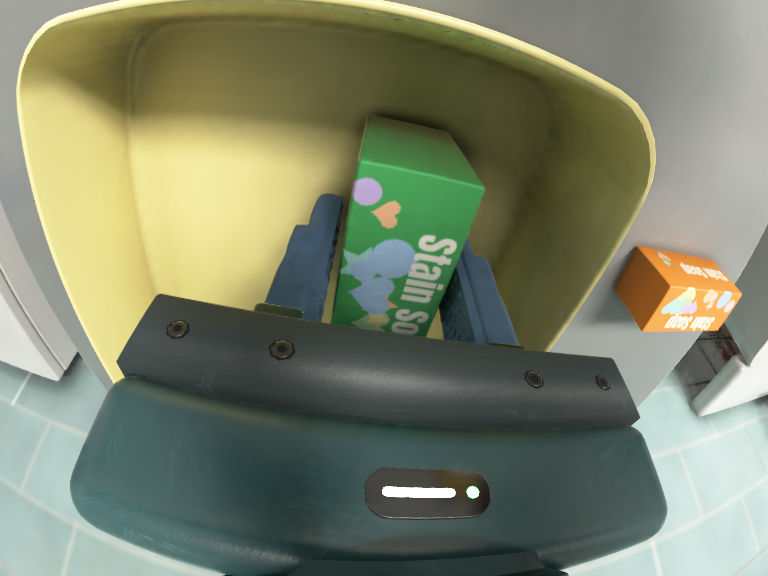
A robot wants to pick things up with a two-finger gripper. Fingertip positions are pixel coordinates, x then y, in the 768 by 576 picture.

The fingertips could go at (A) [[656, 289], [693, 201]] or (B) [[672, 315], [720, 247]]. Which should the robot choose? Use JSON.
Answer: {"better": "B", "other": "finger_hits_object"}

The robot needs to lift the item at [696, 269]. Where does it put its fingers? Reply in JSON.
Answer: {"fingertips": [[627, 320], [667, 229]]}

